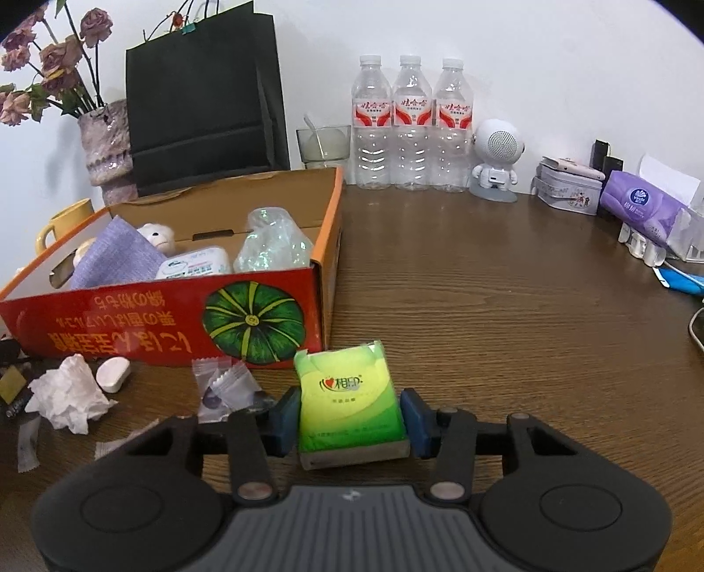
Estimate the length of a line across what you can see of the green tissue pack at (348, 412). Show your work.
Physical span ≈ 4.8 cm
Edges: (341, 349), (355, 464)
Span in the image = √((355 - 341)² + (464 - 349)²) = 116 px
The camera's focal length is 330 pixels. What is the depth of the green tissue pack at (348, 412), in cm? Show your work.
Distance from the camera = focal length × physical span / span in the image = 330 × 4.8 / 116 = 13.7 cm
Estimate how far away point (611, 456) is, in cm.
12.8
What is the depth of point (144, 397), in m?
0.179
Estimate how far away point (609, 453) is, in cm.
13.0
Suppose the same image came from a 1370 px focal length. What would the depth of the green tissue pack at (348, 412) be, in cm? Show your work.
Distance from the camera = focal length × physical span / span in the image = 1370 × 4.8 / 116 = 56.7 cm
